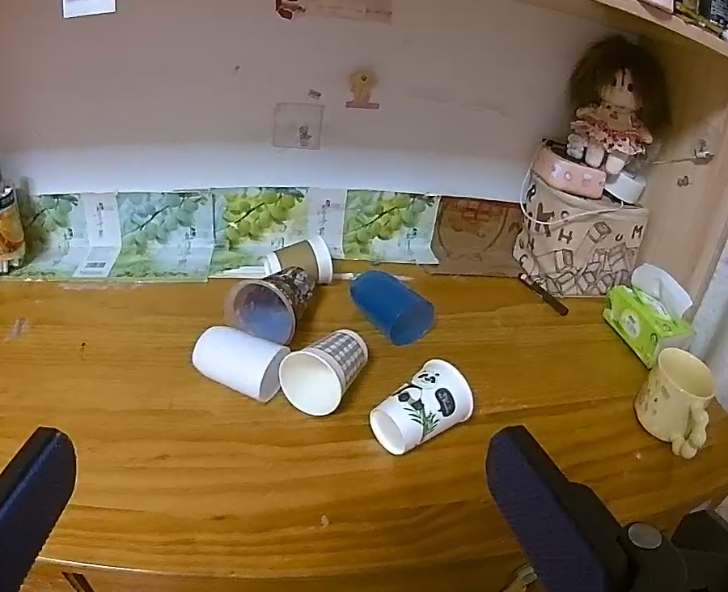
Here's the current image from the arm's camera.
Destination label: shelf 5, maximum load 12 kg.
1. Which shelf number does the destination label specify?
The destination label specifies shelf 5.
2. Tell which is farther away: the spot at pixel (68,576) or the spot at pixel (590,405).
The spot at pixel (590,405)
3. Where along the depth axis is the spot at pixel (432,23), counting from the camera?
639 millimeters
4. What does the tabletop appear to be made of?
The tabletop appears to be made of wood.
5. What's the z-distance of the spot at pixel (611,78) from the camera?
650 millimeters
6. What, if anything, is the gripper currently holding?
The gripper is not holding anything.
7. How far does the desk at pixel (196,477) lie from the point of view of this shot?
407 millimeters
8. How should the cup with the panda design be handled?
It should be gripped gently around its sides so that it is not crushed.
